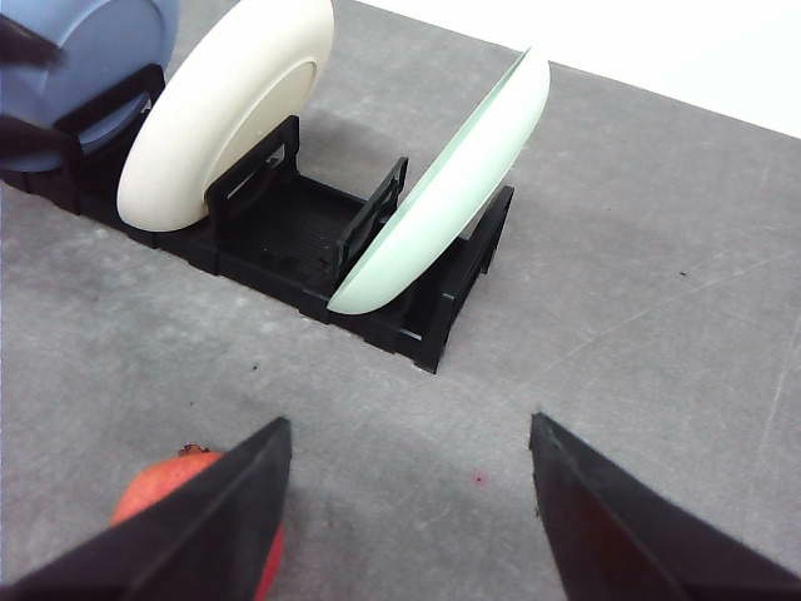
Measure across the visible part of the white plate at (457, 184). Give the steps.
Real span ≈ 16.3 cm
Edges: (355, 313), (549, 69)
Span in pixels = sqrt((549 - 355)^2 + (313 - 69)^2) = 312 px
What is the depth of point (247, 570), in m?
0.097
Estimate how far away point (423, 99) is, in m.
0.596
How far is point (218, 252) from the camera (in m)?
0.399
